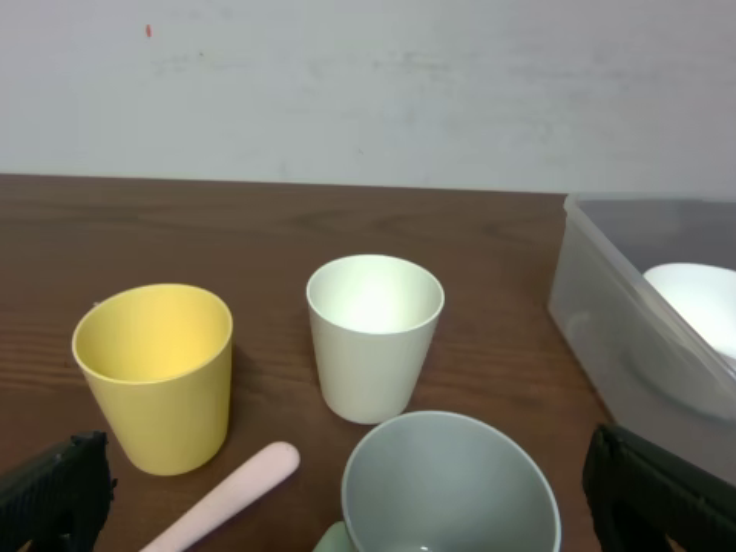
gripper-frame vertical shift to the grey-blue cup @ (445, 488) - 4.2 inches down
the grey-blue cup @ (445, 488) lateral side - right
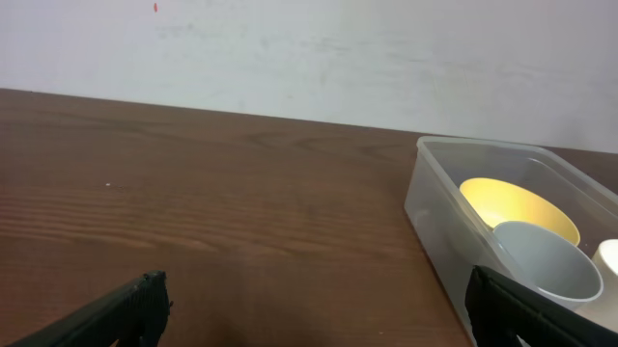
the container @ (460, 242) lateral side - right
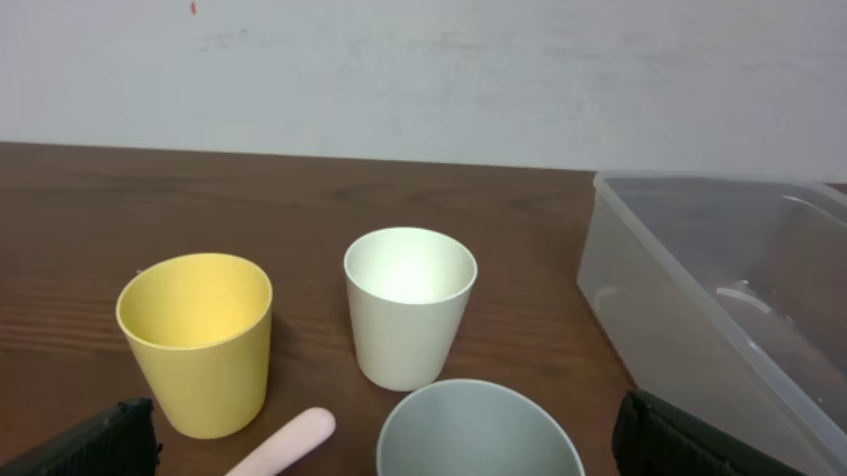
the container @ (714, 276) lateral side - right
